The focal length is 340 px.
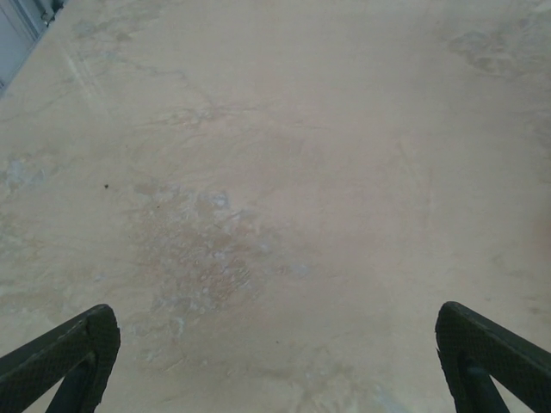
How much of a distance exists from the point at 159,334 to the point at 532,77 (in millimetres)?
406

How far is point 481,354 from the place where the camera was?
7.5 cm

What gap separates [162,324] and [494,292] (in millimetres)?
208

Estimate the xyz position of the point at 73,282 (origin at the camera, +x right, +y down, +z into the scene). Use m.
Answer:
(-0.128, 0.050, 0.214)

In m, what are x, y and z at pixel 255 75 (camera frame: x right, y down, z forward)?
(-0.017, -0.128, 0.332)

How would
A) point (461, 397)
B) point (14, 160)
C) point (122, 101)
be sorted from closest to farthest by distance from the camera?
1. point (461, 397)
2. point (14, 160)
3. point (122, 101)

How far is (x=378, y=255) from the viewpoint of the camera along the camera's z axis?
0.23 m

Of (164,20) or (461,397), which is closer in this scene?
(461,397)

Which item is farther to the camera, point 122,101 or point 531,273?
point 122,101

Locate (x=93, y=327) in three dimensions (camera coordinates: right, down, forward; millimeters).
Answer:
(-47, 32, 87)

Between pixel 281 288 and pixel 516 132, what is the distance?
24.9 centimetres

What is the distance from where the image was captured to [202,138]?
284 millimetres

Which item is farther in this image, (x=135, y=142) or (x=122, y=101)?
(x=122, y=101)

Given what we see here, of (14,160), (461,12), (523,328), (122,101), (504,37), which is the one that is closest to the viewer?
(523,328)

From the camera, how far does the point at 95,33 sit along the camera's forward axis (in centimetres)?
37.7

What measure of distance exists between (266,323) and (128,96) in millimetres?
246

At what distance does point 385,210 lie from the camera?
0.801 ft

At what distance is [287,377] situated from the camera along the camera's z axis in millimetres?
184

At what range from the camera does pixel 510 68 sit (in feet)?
1.11

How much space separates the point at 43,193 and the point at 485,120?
1.225 feet

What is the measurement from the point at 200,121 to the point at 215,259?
0.13m

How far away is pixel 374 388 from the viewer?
181 millimetres

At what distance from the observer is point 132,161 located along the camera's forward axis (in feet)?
0.89
